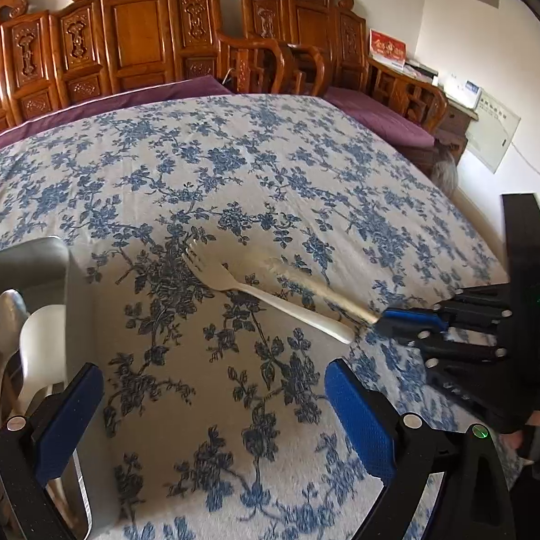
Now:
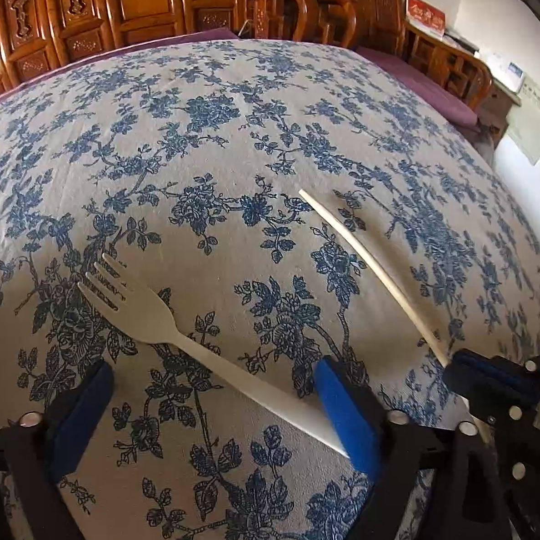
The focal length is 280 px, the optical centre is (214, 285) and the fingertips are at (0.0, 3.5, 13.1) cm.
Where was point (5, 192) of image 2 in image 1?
[78, 209]
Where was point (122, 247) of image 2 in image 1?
[191, 242]
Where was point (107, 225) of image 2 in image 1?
[178, 230]
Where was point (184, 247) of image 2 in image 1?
[230, 241]
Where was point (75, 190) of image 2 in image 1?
[145, 209]
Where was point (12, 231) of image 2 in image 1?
[97, 234]
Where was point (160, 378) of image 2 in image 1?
[230, 308]
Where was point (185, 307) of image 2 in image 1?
[238, 271]
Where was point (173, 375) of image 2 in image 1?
[238, 305]
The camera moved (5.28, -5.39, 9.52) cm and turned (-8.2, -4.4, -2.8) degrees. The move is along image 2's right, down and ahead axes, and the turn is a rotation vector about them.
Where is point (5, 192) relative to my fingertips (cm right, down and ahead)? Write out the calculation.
Match in image 1: (78, 209)
Lens distortion: too large to triangulate
Depth ~ 18.2 cm
Right of the camera ~ -18.0 cm
Down from the camera ~ -8.0 cm
From the fingertips = (right, down, depth) - fingertips = (-18.0, -8.0, 18.2) - (0.0, 3.5, 13.1) = (-18.0, -11.5, 5.1) cm
If I closed now, would that point be between the fingertips? no
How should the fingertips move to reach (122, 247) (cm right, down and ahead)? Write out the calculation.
Match in image 1: (191, 242)
Lens distortion: small
Without the rotation = (191, 242) rotated by (8.2, 4.4, 2.8) degrees = (215, 199)
Disparity in x = 215 - 122 = 93 px
Pixels from centre = 215 - 214 = 1 px
Depth = (focal length * move right - pixels from centre * move ahead) / disparity = (280 * 5.28 - 1 * 9.52) / 93 = (1478.4 - 9.52) / 93 = 1468.88 / 93 = 15.8 cm
Right of the camera ~ -5.5 cm
Down from the camera ~ -2.3 cm
From the fingertips = (right, down, depth) - fingertips = (-5.5, -2.3, 15.8) - (0.0, 3.5, 13.1) = (-5.5, -5.8, 2.7) cm
If I closed now, would that point be between the fingertips? no
